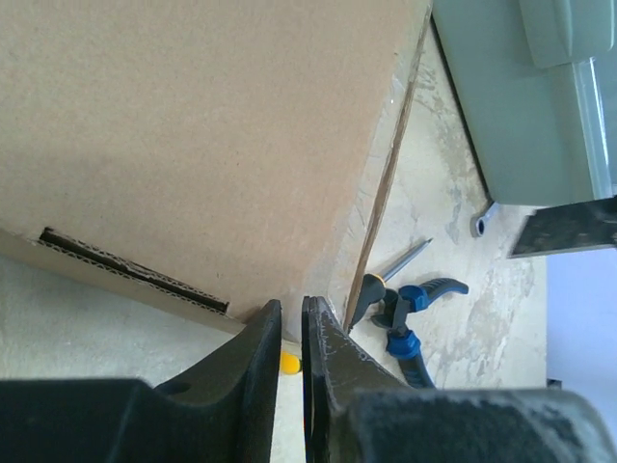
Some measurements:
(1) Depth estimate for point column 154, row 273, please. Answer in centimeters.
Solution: 12.4
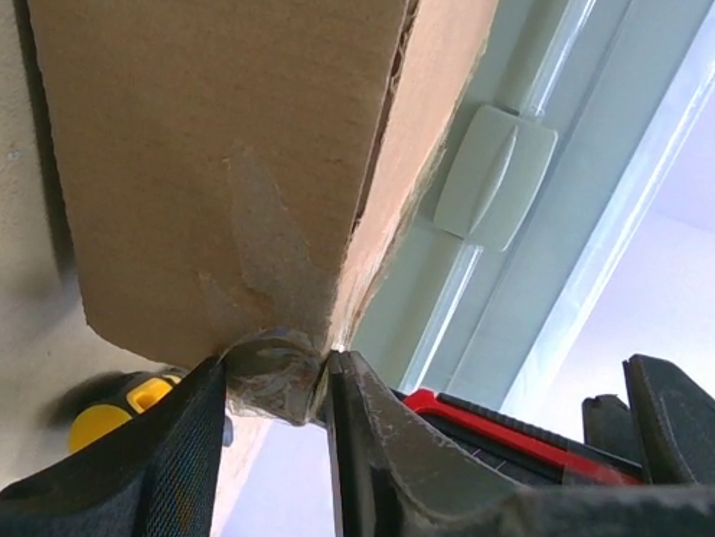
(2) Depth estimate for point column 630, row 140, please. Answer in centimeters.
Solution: 42.4
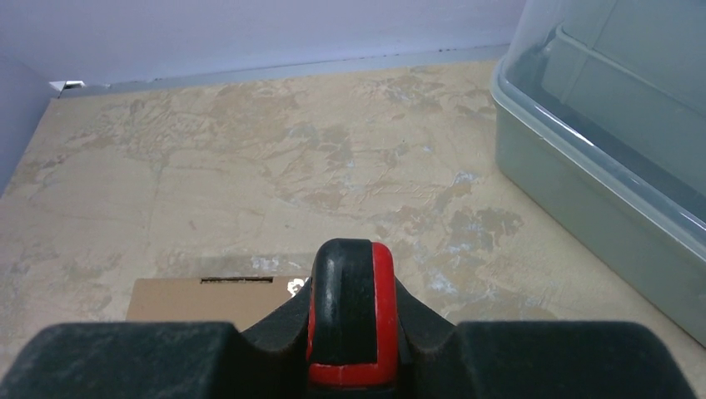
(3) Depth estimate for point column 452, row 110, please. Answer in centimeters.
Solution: 36.5
